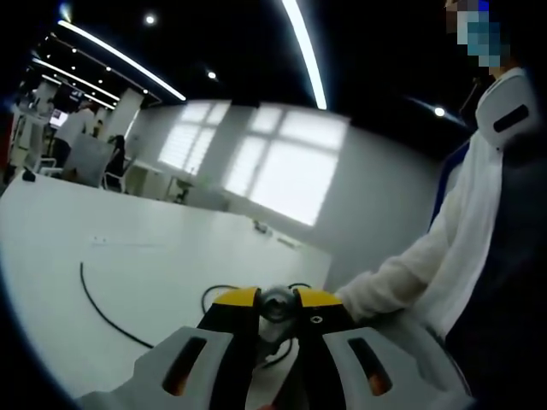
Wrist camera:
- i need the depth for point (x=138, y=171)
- About 238.4 centimetres.
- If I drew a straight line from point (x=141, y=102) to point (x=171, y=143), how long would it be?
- It comes to 235.3 centimetres.
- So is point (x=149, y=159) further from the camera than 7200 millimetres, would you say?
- no
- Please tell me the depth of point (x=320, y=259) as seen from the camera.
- 148.8 centimetres from the camera.
